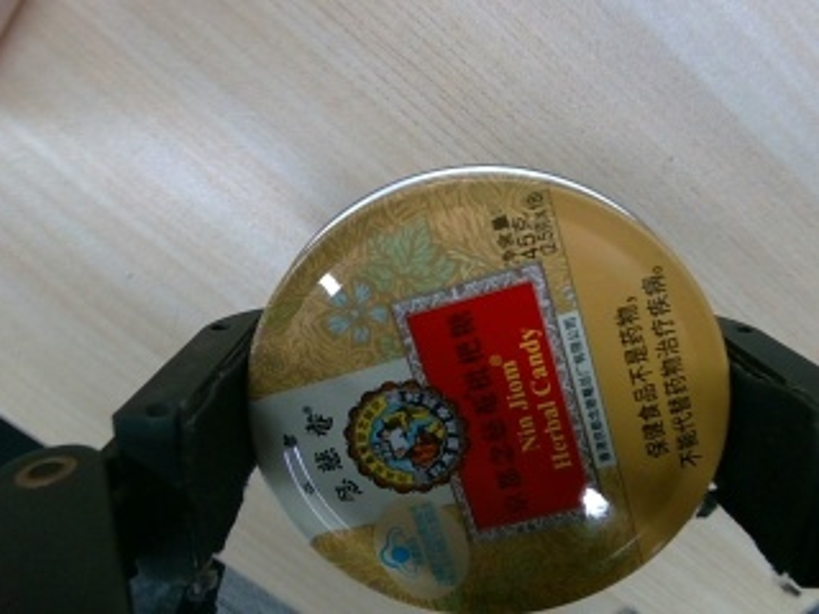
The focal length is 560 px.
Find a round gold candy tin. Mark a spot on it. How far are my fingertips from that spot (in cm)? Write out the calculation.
Where the fingertips would meet: at (465, 348), depth ≈ 11.2 cm
Round gold candy tin: at (487, 372), depth ≈ 7.0 cm
Forward = object depth - fingertip depth = 7.0 - 11.2 = -4.2 cm
Right of the fingertips ≈ -0.1 cm
Down from the fingertips ≈ 0.0 cm
Distance = √(forward² + right² + down²) = √((-4.2)² + (-0.1)² + 0.0²) = 4.2 cm
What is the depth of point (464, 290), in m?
0.07
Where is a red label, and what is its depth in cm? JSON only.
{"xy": [479, 336], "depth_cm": 6.9}
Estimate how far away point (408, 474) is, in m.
0.07
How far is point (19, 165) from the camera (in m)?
0.14
